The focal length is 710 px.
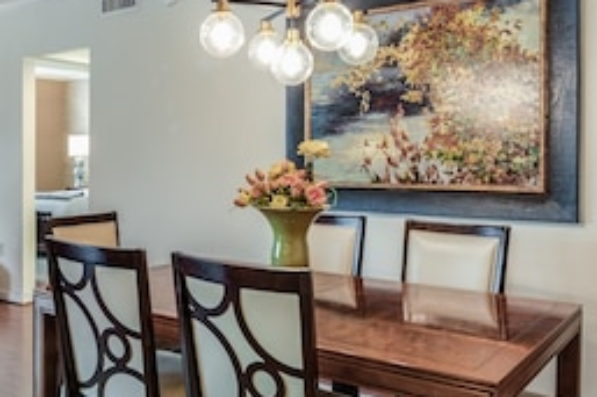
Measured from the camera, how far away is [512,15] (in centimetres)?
334

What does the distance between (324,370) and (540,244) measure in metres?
1.74

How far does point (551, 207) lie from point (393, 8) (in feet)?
4.02

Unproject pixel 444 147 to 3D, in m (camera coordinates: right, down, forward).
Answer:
(0.68, -0.25, 3.53)

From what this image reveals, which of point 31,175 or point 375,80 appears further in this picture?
point 31,175

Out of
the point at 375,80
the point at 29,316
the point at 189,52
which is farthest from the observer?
the point at 29,316

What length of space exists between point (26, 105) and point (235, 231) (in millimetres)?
2410

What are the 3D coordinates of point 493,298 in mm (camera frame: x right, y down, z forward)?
(678, 353, 2660)

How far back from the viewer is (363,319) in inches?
89.8

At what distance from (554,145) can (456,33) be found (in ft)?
2.25

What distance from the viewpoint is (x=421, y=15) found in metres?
3.57

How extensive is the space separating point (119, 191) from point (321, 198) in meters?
2.65

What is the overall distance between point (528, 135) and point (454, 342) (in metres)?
1.57

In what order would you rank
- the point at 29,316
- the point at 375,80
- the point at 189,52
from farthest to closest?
the point at 29,316
the point at 189,52
the point at 375,80

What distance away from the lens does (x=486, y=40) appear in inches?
134

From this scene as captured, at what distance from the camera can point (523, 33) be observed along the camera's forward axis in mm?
3329

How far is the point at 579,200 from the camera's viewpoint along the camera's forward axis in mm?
3265

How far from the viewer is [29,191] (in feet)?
18.2

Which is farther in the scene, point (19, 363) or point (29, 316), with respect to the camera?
point (29, 316)

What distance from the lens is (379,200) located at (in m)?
3.73

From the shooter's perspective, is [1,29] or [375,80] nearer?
[375,80]

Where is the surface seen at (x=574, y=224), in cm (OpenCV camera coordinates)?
(118, 11, 329)

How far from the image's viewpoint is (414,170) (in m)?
3.62
